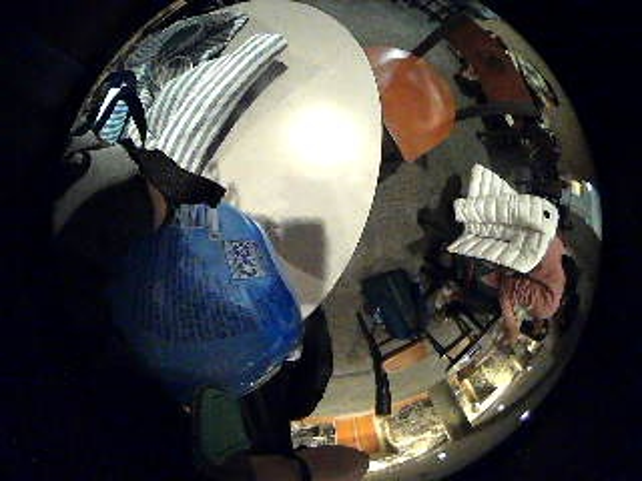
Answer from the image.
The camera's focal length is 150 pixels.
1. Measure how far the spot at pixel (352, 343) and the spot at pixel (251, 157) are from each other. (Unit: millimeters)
1415 millimeters
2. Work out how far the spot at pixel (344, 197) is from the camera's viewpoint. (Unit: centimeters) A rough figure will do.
Roughly 15 centimeters from the viewpoint.
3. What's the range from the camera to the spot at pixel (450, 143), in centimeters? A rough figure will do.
It's about 76 centimeters away.
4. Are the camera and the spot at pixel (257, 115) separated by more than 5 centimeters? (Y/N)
Y
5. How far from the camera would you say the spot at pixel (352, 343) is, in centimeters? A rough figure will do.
Depth: 107 centimeters.
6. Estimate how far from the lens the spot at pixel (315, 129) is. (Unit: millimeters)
About 129 millimeters.
